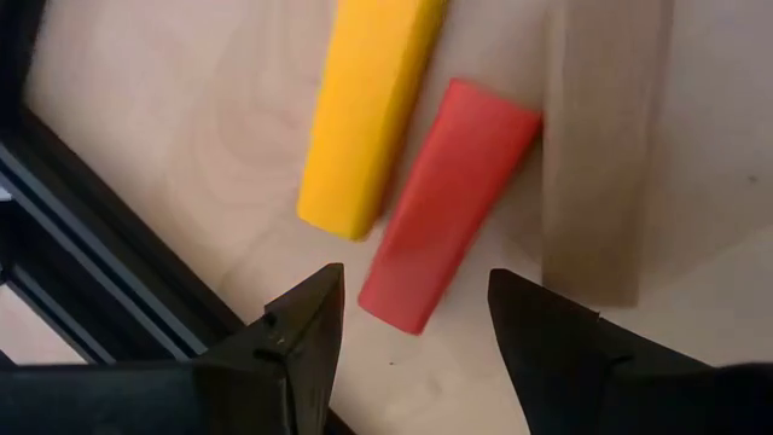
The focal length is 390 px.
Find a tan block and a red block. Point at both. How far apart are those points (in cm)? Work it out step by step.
Tan block: at (605, 144), depth ~ 9.4 cm
Red block: at (446, 207), depth ~ 10.8 cm
Difference across the image ~ 3.9 cm
Depth difference = 10.8 - 9.4 = 1.4 cm
Total distance = sqrt(difference across the image**2 + depth difference**2) = sqrt(3.9**2 + 1.4**2) = 4.1 cm
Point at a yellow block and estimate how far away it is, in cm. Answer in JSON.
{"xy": [361, 109], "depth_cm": 10.9}
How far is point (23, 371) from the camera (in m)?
0.035
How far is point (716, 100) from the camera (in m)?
0.091
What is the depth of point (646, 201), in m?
0.103
